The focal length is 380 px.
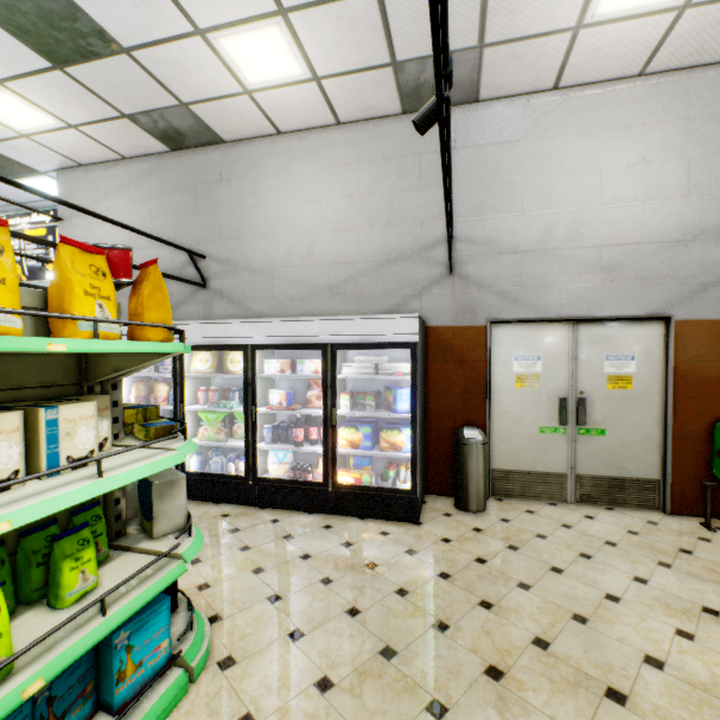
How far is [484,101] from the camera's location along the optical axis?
4.78m

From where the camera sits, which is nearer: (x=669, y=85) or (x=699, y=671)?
(x=699, y=671)

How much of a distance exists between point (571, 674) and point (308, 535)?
2450 mm

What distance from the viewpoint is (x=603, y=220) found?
4.48 metres

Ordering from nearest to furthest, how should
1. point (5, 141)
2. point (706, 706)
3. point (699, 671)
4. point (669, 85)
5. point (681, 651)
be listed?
point (706, 706) < point (699, 671) < point (681, 651) < point (669, 85) < point (5, 141)

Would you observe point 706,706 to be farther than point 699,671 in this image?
No

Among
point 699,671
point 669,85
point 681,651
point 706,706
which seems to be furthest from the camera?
point 669,85

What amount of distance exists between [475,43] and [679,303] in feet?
11.7

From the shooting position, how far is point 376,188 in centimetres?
514

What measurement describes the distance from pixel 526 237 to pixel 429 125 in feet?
10.2

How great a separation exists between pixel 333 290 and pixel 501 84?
10.2ft

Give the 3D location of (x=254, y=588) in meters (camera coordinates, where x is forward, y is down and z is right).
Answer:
(3.00, 1.83, -0.84)

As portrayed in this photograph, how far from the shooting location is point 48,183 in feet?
22.8

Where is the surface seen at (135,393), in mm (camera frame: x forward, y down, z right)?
(5141, 455, -3042)

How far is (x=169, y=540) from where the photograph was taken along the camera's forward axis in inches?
90.0

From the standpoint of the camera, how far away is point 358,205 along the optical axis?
5.20 metres

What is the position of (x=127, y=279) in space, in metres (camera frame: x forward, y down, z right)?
(2.26, -0.48, -1.38)

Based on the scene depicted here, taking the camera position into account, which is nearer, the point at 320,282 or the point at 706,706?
the point at 706,706

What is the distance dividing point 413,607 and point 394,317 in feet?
8.79

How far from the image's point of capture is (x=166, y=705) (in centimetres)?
188

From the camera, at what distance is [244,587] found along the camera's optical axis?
3011 mm

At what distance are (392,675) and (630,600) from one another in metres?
1.97

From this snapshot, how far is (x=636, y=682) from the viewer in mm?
2118
